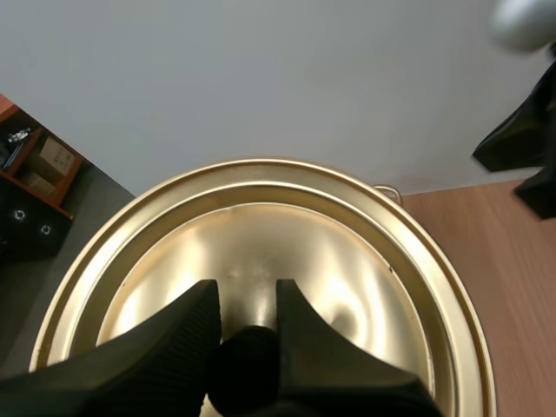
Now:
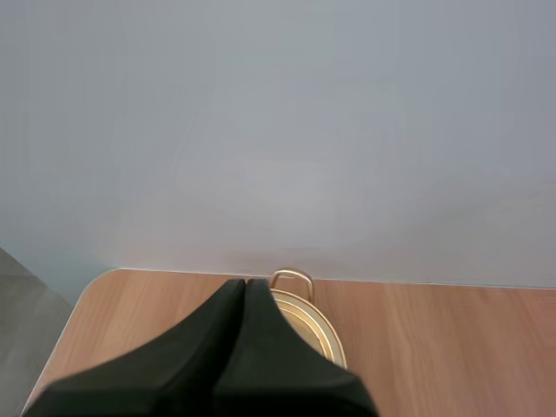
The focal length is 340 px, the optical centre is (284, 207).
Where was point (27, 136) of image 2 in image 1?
[177, 122]
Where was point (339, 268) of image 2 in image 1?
[431, 183]
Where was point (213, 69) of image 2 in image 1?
[297, 33]
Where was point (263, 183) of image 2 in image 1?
[350, 117]
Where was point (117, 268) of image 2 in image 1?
hidden
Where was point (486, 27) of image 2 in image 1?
out of view
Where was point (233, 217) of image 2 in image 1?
[330, 153]
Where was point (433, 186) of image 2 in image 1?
[506, 82]
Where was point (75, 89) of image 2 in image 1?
[204, 78]
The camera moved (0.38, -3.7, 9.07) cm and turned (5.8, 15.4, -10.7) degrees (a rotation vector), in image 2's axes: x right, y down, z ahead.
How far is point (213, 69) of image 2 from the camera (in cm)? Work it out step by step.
Match in image 1: (297, 33)
Lens distortion: small
Without the rotation = (297, 33) rotated by (-5.8, -15.4, 10.7) degrees = (235, 69)
Shift in x = 235 − 213 = 22 px
Pixels from centre = 235 − 284 = -49 px
Depth = (focal length × move right − pixels from centre × move ahead) ÷ shift = (340 × 0.38 − (-49) × 9.07) ÷ 22 = (129.2 − (-444.43)) ÷ 22 = 573.63 ÷ 22 = 26.1 cm
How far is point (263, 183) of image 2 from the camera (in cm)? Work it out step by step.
Match in image 1: (350, 117)
Lens distortion: small
Without the rotation = (350, 117) rotated by (-5.8, -15.4, 10.7) degrees = (270, 159)
Shift in y = 159 − 183 = -24 px
Pixels from centre = 159 − 207 = -48 px
Depth = (focal length × move down − pixels from centre × move ahead) ÷ shift = (340 × (-3.7) − (-48) × 9.07) ÷ (-24) = (-1258 − (-435.36)) ÷ (-24) = -822.64 ÷ (-24) = 34.3 cm
